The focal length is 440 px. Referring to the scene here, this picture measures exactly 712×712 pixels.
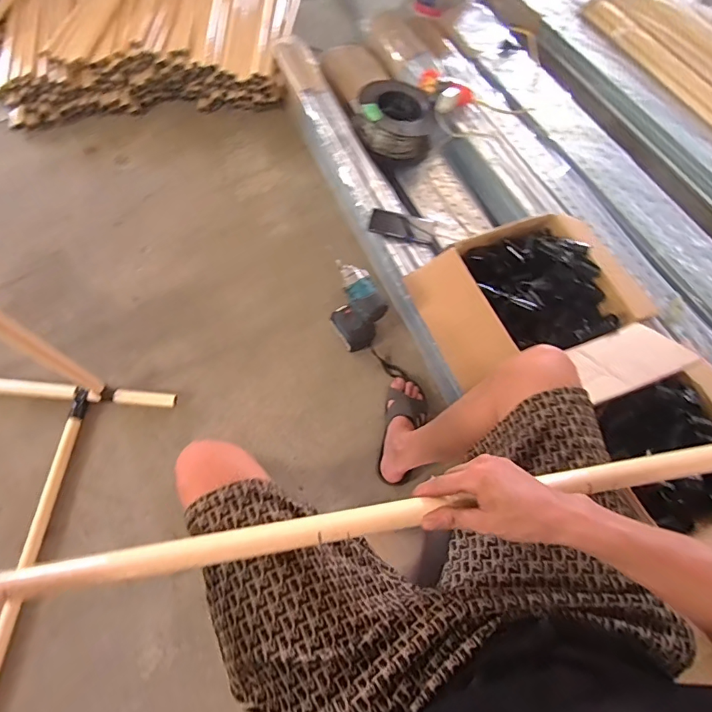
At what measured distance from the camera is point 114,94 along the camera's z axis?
1334 millimetres

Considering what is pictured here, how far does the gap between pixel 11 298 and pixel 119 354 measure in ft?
1.046

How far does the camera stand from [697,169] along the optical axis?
1.377 m

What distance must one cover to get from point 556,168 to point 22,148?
5.276 feet

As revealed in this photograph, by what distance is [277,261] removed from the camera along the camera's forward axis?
1.204 m

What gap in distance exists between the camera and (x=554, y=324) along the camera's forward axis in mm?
964

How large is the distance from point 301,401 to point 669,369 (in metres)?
0.748

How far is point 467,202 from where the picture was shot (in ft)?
4.069

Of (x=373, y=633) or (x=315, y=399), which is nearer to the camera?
(x=373, y=633)

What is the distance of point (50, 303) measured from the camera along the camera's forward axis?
1074 mm

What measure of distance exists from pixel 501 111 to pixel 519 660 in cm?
141.4

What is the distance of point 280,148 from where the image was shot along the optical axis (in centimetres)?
134.0

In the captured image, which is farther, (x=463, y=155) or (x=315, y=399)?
(x=463, y=155)

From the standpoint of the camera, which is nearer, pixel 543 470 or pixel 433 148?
pixel 543 470

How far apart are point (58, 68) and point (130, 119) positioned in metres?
0.236

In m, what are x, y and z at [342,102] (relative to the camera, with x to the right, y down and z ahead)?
(-0.047, -0.835, 1.397)

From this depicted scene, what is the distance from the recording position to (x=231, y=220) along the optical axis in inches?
49.43

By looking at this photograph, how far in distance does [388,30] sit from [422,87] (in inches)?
12.02

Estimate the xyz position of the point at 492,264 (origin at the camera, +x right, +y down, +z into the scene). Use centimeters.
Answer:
(31.6, -21.7, 104.4)

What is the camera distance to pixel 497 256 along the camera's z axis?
3.430ft

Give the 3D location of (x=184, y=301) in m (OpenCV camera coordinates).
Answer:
(-0.459, -0.147, 1.137)

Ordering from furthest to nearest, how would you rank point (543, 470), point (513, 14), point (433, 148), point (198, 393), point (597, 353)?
point (513, 14) → point (433, 148) → point (198, 393) → point (597, 353) → point (543, 470)

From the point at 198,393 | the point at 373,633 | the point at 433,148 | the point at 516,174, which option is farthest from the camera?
the point at 433,148
